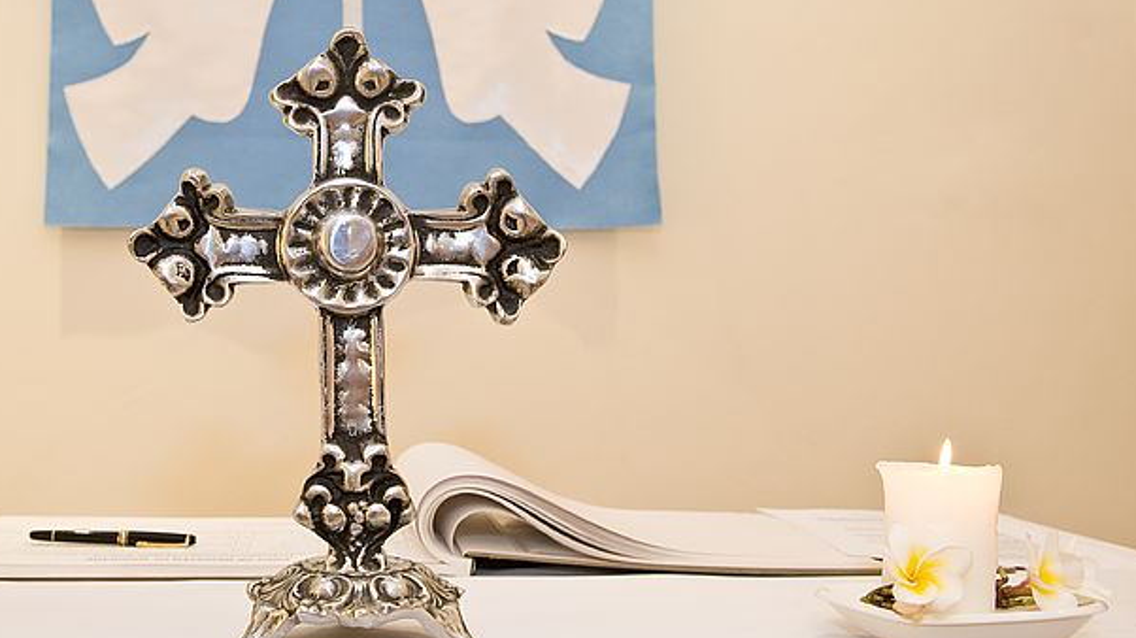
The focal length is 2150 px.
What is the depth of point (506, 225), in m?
1.415
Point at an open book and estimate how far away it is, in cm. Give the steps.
Location: (602, 535)
Endpoints: (414, 497), (878, 565)
Size in pixels = √((878 − 414)² + (565 − 497)²) = 469 px
Real size ≈ 37.6 cm
Depth = focal length × real size / size in pixels = 2150 × 37.6 / 469 = 172.4 cm
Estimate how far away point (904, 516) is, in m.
1.331
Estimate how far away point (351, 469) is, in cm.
136.8
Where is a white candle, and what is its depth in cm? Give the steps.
Location: (950, 516)
Endpoints: (906, 461), (993, 606)
Size in pixels = √((993 − 906)² + (606 − 461)²) = 169 px
Real size ≈ 10.4 cm
Depth = focal length × real size / size in pixels = 2150 × 10.4 / 169 = 132.3 cm
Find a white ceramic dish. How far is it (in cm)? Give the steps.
Location: (963, 629)
Endpoints: (819, 595), (1099, 614)
Size in pixels = √((1099 − 819)² + (614 − 595)²) = 281 px
Real size ≈ 16.8 cm
Depth = focal length × real size / size in pixels = 2150 × 16.8 / 281 = 128.5 cm
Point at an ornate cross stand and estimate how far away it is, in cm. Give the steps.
Location: (350, 297)
Endpoints: (344, 31), (355, 625)
Size in pixels = √((355 − 344)² + (625 − 31)²) = 594 px
Real size ≈ 38.4 cm
Depth = focal length × real size / size in pixels = 2150 × 38.4 / 594 = 139.0 cm
